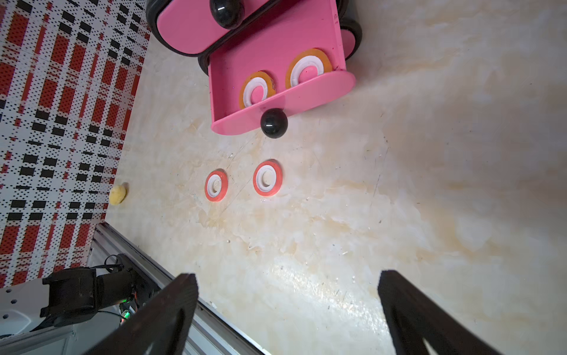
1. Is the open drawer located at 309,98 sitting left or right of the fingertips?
right
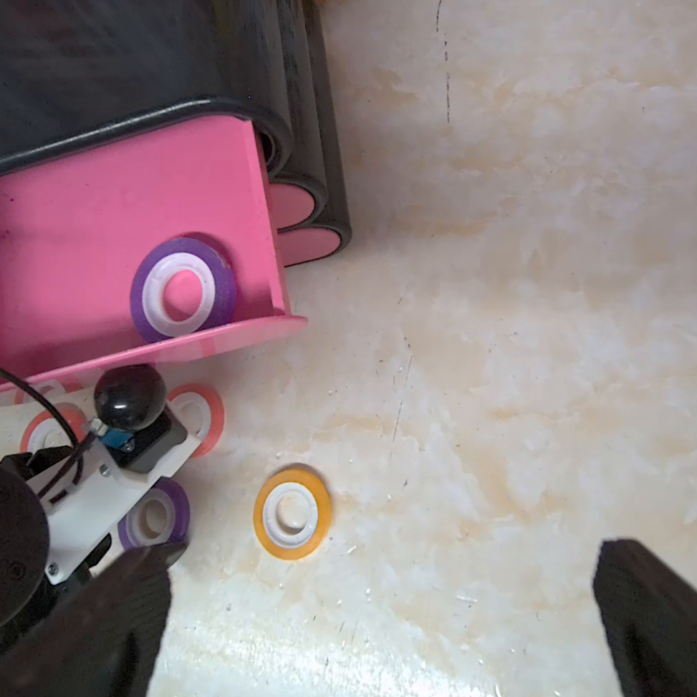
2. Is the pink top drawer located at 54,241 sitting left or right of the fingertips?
left
